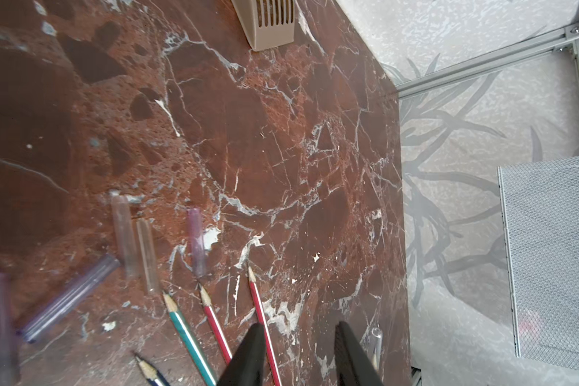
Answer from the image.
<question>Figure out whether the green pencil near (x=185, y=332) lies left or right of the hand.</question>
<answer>left</answer>
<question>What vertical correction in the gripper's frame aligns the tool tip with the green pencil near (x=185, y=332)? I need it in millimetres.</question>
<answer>down by 72 mm</answer>
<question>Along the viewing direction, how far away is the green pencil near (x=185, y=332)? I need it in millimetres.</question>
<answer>around 174 mm</answer>
